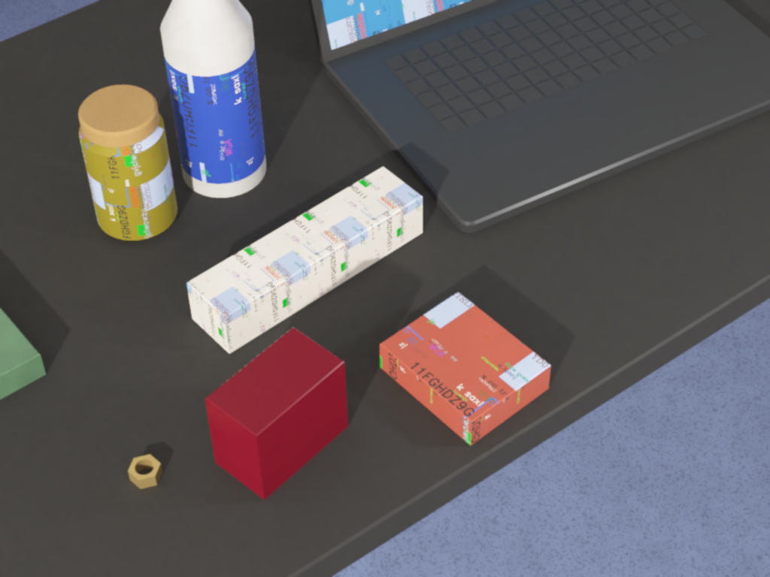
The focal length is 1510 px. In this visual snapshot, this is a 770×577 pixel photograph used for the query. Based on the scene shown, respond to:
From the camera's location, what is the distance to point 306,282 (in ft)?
3.632

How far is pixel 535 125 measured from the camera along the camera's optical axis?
1242 millimetres

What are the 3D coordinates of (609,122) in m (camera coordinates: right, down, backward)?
(0.185, -0.137, -1.244)

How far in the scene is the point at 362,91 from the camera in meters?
1.276

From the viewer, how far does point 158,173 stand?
3.718 feet

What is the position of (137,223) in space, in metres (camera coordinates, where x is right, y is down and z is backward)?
(-0.189, -0.050, -1.154)

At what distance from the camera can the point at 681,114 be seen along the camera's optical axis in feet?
4.098

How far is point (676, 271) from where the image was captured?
3.750ft

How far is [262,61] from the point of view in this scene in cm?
132.5

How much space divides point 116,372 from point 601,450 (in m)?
1.186

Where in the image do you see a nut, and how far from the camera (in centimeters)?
[142, 465], 102.1 centimeters

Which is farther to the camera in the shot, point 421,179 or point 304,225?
point 421,179

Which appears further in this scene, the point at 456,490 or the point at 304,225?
the point at 304,225

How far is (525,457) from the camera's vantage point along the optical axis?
2.138 metres

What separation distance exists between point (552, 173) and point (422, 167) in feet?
0.341

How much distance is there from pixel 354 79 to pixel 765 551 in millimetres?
1055

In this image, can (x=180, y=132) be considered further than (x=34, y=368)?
Yes

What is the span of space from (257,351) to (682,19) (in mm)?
515
